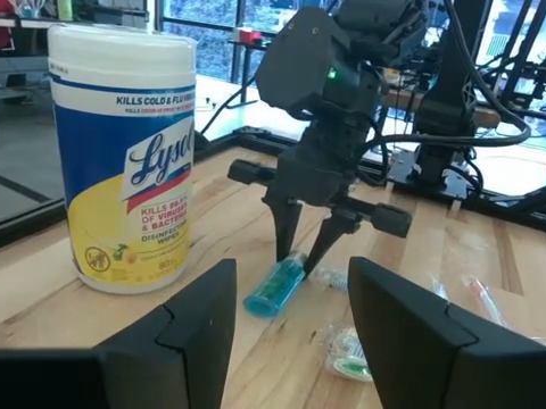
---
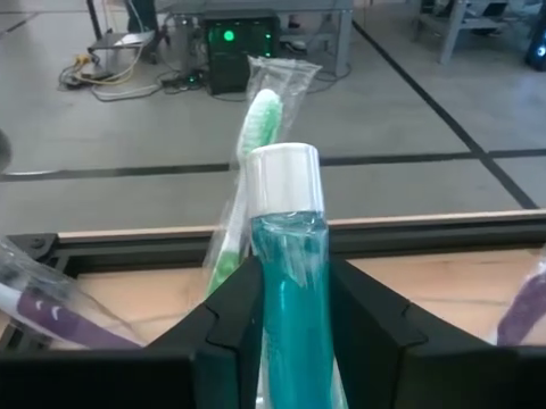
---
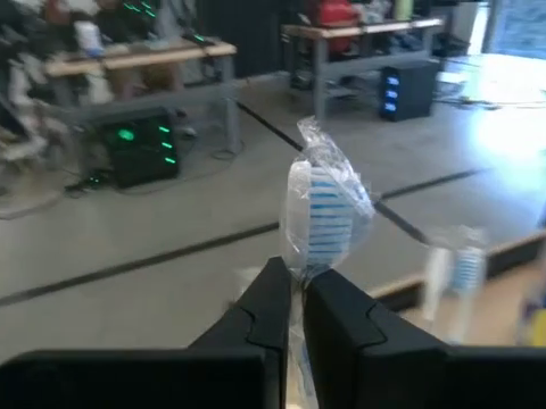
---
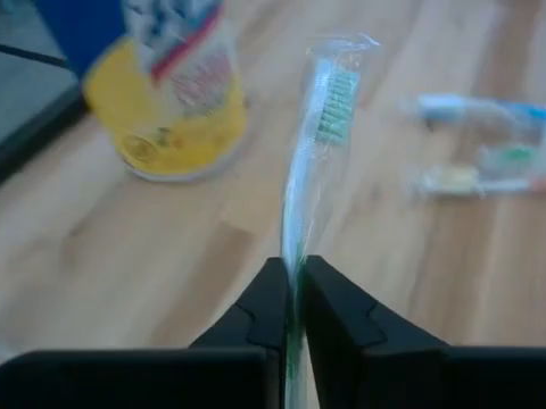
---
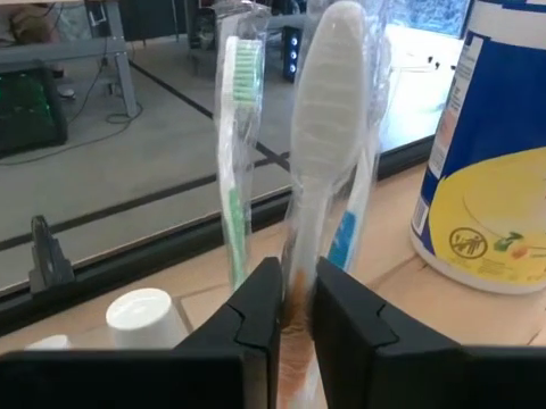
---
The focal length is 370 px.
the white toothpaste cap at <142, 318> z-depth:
121 millimetres.
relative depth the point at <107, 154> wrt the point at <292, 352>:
2324 millimetres.
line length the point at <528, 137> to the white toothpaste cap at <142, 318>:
216 millimetres.
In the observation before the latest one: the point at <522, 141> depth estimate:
275 millimetres.
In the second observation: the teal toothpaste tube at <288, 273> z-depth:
96 millimetres.
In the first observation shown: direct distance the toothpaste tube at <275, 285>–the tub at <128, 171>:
161 millimetres.
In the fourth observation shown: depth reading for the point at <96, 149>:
318 millimetres.
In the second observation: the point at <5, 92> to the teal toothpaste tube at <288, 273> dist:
3594 millimetres.
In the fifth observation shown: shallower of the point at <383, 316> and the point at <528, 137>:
The point at <383, 316>.
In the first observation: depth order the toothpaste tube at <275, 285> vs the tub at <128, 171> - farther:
The toothpaste tube.
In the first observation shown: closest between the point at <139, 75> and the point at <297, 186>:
The point at <139, 75>.
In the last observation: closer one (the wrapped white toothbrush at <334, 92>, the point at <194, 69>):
The wrapped white toothbrush at <334, 92>.
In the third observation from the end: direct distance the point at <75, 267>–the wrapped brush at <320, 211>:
2237 millimetres.
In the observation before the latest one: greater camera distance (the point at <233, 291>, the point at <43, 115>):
The point at <43, 115>.
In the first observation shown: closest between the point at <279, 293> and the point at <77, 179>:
The point at <77, 179>.
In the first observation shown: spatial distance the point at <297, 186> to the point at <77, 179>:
172 millimetres.
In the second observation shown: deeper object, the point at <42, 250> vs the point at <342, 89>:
The point at <342, 89>.
